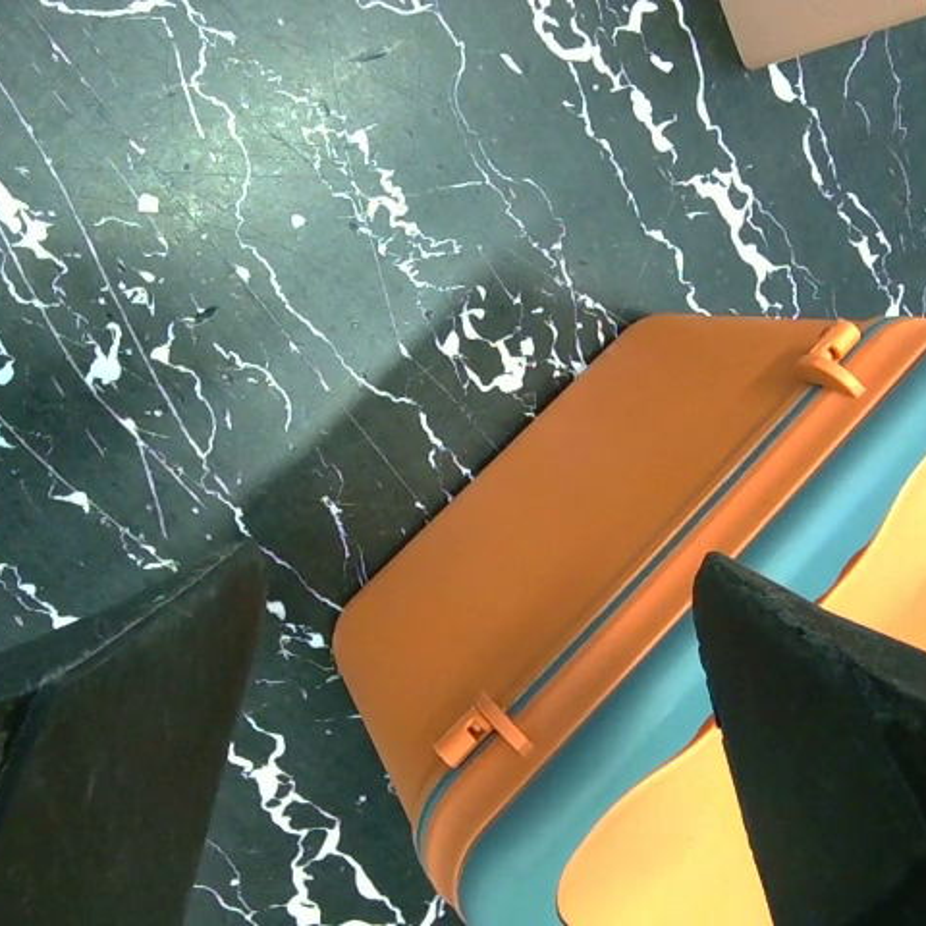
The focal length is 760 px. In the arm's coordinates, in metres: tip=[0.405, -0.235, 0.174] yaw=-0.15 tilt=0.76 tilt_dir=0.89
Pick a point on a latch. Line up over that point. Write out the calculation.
Latch: at (820, 367)
Going straight down, the gripper lands at: (303, 431)
Error right in the image ≈ 0.107 m
Error up in the image ≈ 0.033 m
Image right, in the arm's axes = (cos(yaw), sin(yaw)) = (cos(-0.15), sin(-0.15)) = (0.989, -0.149)
Image up, in the arm's axes = (-sin(yaw), cos(yaw)) = (0.149, 0.989)
Move = error right × image right + error up × image up = 0.107 × (0.989, -0.149) + 0.033 × (0.149, 0.989) = (0.111, 0.017) m
Goal = tip + move = (0.405, -0.235) + (0.111, 0.017) = (0.516, -0.218) m
Distance to move = √(0.111² + 0.017²) = 0.112 m
Lined up before the move (within 0.02 m)? 0.112 ≥ 0.02, so no
